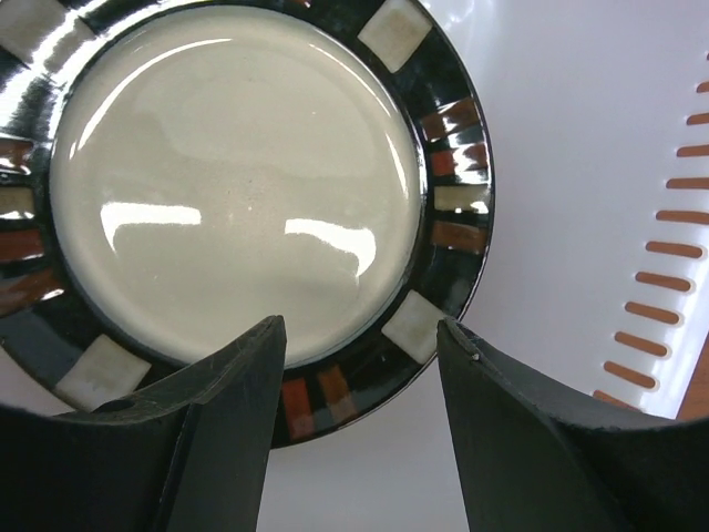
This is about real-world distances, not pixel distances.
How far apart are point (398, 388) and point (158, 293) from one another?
116mm

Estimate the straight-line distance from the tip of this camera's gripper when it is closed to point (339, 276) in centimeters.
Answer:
6.5

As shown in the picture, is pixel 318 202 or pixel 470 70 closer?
pixel 318 202

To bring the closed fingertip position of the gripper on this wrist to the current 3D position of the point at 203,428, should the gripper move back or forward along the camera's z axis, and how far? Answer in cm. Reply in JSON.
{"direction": "back", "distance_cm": 7.6}

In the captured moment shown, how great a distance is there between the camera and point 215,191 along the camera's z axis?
199 millimetres

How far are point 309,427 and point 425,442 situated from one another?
6.2cm

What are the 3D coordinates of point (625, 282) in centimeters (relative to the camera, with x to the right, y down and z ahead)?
(10.1, 0.4, 16.7)

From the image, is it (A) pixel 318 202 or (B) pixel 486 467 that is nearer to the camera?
(B) pixel 486 467

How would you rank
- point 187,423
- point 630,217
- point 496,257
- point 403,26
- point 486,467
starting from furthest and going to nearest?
point 496,257
point 403,26
point 630,217
point 486,467
point 187,423

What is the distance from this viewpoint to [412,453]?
21.3 centimetres

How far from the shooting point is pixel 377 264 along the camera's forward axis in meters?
0.213

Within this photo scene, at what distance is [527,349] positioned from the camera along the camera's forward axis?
0.645 ft

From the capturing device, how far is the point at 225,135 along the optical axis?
0.198 m

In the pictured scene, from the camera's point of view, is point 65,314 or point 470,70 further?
point 470,70

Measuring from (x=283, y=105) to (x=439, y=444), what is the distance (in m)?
0.182

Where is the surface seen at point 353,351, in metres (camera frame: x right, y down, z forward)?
(-0.004, 0.037, 0.207)

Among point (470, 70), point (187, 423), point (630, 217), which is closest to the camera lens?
point (187, 423)

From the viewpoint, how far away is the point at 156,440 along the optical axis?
57 millimetres

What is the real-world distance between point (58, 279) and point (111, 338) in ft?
0.104

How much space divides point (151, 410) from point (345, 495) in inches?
5.74

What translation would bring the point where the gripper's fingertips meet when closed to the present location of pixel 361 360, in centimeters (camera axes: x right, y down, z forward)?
(0.1, 2.3, 5.6)

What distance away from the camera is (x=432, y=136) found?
0.207m

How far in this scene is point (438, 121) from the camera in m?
0.204

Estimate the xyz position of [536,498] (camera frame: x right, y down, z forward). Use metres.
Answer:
(0.027, 0.035, 0.066)

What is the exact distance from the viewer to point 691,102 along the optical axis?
0.157 metres

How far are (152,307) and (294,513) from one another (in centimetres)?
10.7

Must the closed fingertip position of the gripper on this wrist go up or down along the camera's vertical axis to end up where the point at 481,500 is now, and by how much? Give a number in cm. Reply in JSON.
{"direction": "down", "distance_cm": 3.3}
